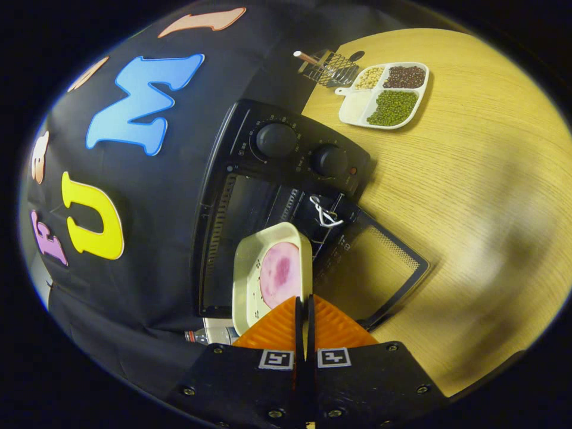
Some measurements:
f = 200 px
**Question:** How far is pixel (276, 135) from the black electric oven at (300, 152) (metres)?
**Answer:** 0.034

**Question:** How far is pixel (403, 252) from pixel (252, 100) (metres)?
**Answer:** 0.201

**Question:** How far is pixel (241, 113) from pixel (161, 258) (metres)?
**Answer:** 0.601

**Question:** How far is pixel (342, 207) from pixel (183, 223) (metres)?
**Answer:** 0.467

**Question:** Judge whether the black electric oven at (300, 152) lies more than 0.3 m away from the camera. Reply YES or NO.
**Answer:** NO

**Question:** which is nearer, pixel (342, 207) or pixel (252, 100)
**Answer:** pixel (252, 100)

**Question:** Please tell me the depth of pixel (161, 258) as seen from the camera. Report lengths in metres.
**Answer:** 0.523

